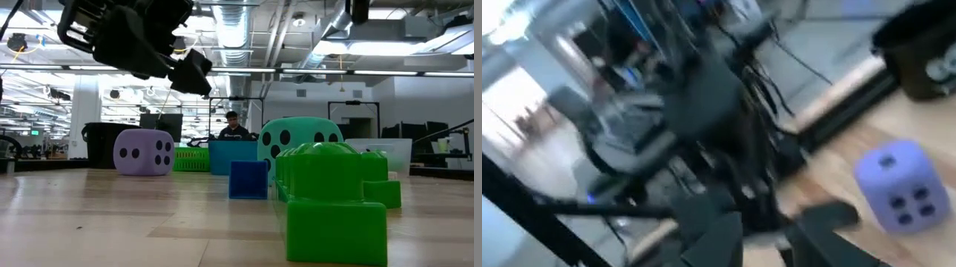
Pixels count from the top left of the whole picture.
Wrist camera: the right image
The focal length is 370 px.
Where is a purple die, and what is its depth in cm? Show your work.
Position in the image: (900, 190)
Endpoints: (881, 146), (923, 229)
Apparent size = sqrt((923 - 881)^2 + (229 - 146)^2) = 93 px
Real size ≈ 10.5 cm
Distance = focal length * real size / apparent size = 370 * 10.5 / 93 = 41.8 cm
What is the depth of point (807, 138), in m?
0.692
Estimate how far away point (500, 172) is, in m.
0.545
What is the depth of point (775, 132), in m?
0.735
